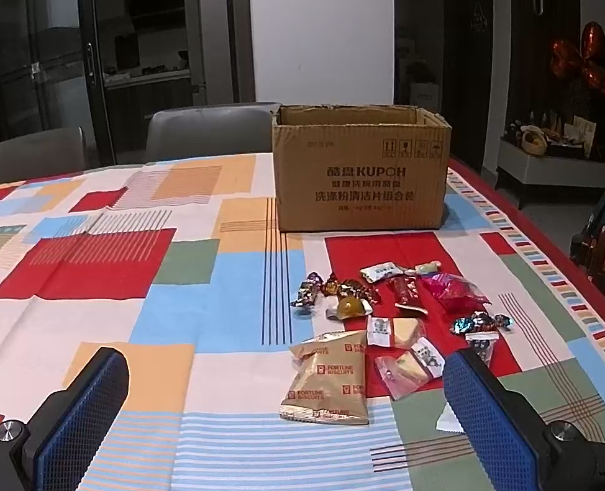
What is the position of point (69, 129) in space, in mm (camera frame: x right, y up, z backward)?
(-630, 317, -866)

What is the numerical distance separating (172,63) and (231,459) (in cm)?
395.2

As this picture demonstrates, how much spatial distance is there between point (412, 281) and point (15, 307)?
0.480 m

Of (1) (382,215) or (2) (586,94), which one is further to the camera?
(2) (586,94)

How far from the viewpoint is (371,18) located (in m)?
1.356

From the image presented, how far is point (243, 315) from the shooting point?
383 millimetres

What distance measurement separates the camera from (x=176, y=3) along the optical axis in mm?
3019

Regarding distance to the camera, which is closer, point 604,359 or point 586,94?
point 604,359

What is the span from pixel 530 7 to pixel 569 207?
1447 mm

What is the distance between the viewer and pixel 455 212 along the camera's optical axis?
1.897 feet

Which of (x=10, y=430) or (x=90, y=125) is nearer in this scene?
(x=10, y=430)

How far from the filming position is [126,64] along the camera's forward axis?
342.1cm

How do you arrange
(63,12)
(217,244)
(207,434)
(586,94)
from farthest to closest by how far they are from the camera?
(586,94)
(63,12)
(217,244)
(207,434)

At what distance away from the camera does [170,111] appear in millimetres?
910

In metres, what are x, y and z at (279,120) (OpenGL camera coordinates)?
(-0.034, 0.192, -0.565)

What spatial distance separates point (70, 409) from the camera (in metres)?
0.071

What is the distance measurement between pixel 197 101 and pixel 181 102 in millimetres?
1803

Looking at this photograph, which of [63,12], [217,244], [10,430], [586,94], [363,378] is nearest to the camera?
[10,430]

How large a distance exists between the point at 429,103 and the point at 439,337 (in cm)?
362.6

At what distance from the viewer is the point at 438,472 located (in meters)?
0.225

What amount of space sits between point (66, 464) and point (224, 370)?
0.263 m

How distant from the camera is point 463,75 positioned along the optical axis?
2.910m

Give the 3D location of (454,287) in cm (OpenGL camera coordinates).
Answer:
(15.5, -4.2, -36.7)
